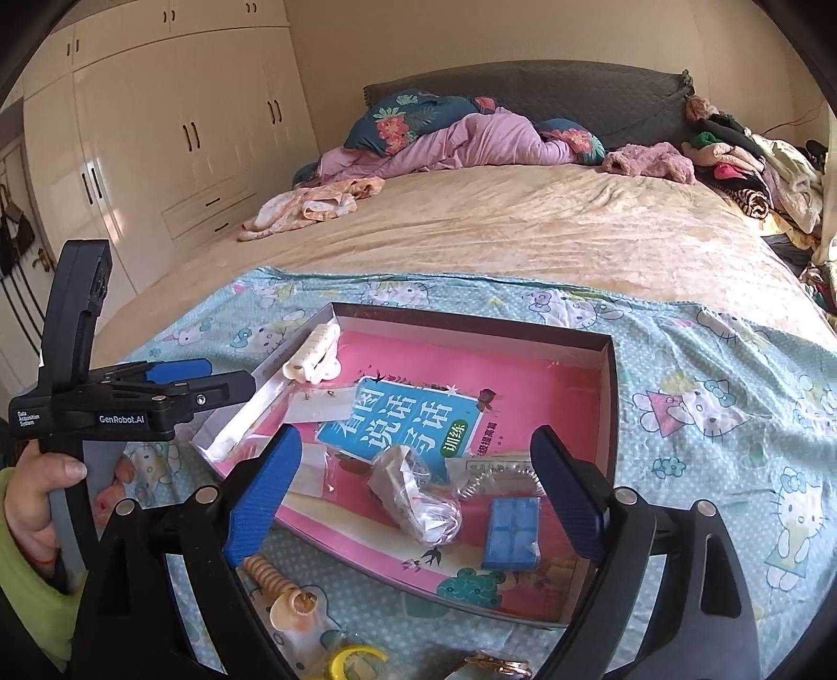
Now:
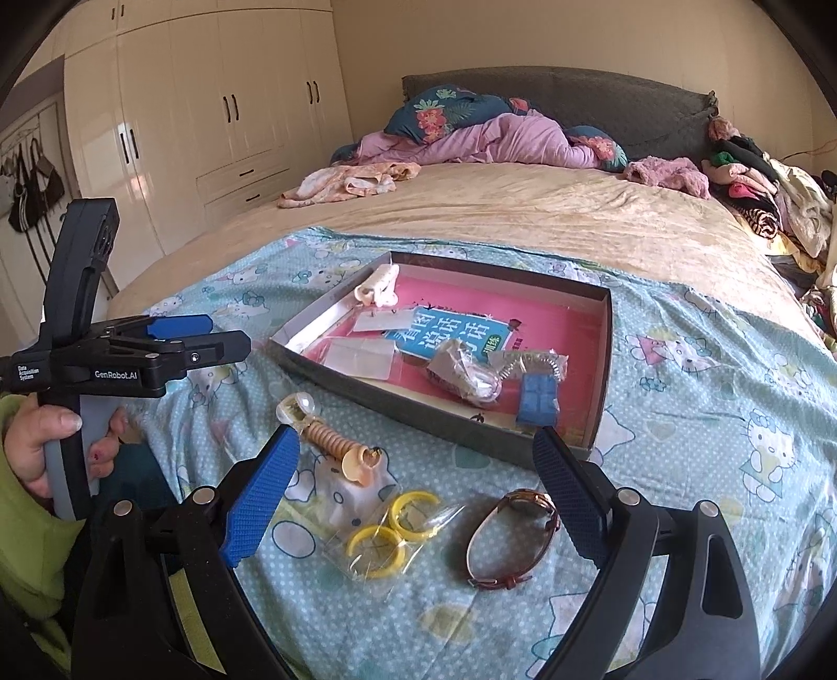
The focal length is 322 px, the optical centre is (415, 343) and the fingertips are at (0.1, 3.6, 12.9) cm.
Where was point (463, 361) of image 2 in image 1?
[407, 489]
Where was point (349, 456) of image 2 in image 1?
[279, 603]
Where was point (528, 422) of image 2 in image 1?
[498, 569]
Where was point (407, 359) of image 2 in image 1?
[346, 464]
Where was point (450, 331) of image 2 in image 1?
[401, 418]
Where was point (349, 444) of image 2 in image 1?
[281, 585]
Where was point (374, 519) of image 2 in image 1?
[317, 670]
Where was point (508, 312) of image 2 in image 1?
[478, 378]
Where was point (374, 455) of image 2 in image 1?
[309, 602]
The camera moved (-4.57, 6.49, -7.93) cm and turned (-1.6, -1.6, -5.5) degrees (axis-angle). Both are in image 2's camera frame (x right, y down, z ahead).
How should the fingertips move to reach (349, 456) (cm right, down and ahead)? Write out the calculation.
In image 1: (279, 603)
Lens distortion: too large to triangulate
Depth ≈ 21.8 cm
Right of the camera ≈ -4.8 cm
Down from the camera ≈ 8.1 cm
From the fingertips = (right, down, depth) − fingertips = (-4.8, 8.1, 21.8) − (0.1, 3.6, 12.9) = (-4.9, 4.5, 8.9) cm
Between the fingers? no
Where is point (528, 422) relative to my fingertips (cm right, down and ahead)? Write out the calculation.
In image 1: (498, 569)
Lens distortion: too large to triangulate
Depth ≈ 22.0 cm
Right of the camera ≈ 8.2 cm
Down from the camera ≈ 5.7 cm
From the fingertips = (right, down, depth) − fingertips = (8.2, 5.7, 22.0) − (0.1, 3.6, 12.9) = (8.1, 2.1, 9.1) cm
Between the fingers? no
